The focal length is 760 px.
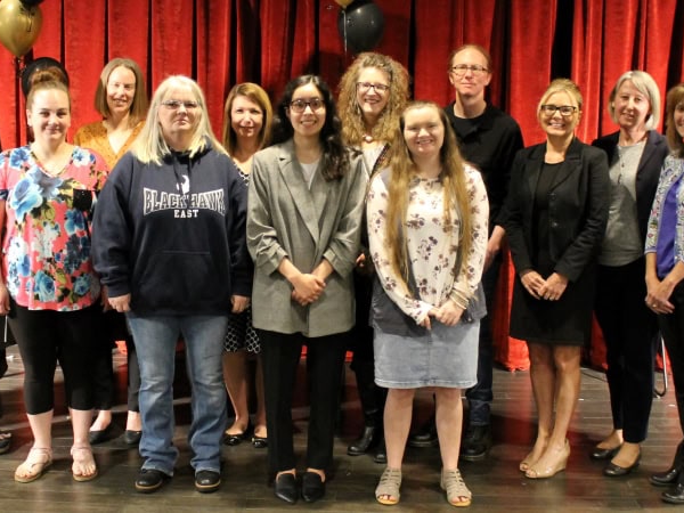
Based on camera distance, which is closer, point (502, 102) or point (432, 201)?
point (432, 201)

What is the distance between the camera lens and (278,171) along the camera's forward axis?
260 cm

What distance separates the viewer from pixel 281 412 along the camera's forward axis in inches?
106

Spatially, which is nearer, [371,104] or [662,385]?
[371,104]

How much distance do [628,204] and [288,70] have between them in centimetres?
230

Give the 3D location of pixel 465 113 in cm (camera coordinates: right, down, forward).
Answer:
(52, -60, 320)

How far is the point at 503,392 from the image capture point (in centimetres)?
403

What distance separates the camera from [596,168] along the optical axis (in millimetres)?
2814

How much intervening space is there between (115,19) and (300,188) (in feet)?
8.47

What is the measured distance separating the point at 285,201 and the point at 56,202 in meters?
0.81

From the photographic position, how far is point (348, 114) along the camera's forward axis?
3.00m

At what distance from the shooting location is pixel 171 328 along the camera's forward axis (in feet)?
8.86

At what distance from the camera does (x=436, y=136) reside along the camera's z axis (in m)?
2.55

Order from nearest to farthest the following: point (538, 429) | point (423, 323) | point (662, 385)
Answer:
point (423, 323), point (538, 429), point (662, 385)

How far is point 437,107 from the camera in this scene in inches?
101

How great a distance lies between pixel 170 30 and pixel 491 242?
8.35 ft

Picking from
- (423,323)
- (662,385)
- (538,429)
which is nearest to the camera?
(423,323)

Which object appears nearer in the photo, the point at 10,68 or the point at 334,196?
the point at 334,196

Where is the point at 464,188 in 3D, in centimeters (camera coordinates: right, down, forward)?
(41, -23, 258)

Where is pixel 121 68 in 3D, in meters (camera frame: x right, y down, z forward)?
(-0.95, -0.80, 3.20)

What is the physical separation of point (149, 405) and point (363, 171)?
3.76 feet

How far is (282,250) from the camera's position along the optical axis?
8.44 feet

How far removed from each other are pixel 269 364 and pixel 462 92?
4.52ft
